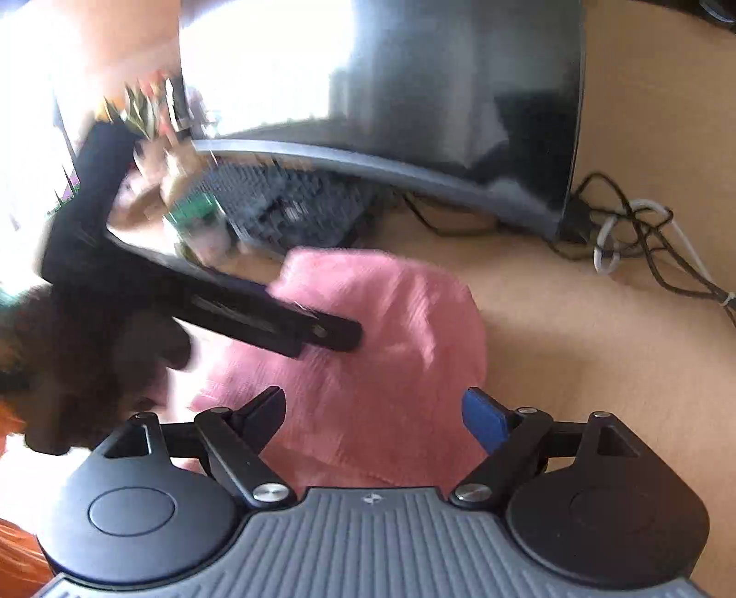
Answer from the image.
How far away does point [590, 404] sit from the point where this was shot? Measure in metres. 0.20
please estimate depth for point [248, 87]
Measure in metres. 0.35
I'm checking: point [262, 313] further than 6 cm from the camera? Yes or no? yes
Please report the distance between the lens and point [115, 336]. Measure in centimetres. 11
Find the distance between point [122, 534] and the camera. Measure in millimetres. 37
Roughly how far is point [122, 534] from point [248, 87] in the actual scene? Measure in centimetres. 47
